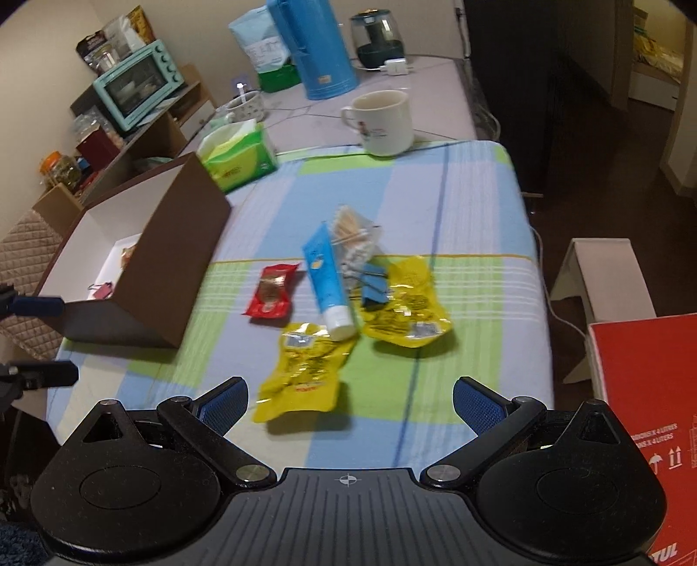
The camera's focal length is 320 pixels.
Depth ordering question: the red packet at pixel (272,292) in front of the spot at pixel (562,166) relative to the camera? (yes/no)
yes
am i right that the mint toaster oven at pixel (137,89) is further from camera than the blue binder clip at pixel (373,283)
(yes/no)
yes
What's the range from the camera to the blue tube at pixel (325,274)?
33.4 cm
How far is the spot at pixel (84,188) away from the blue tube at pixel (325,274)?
112.7 cm
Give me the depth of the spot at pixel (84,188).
84.7 cm
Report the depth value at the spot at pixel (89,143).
80.3 cm
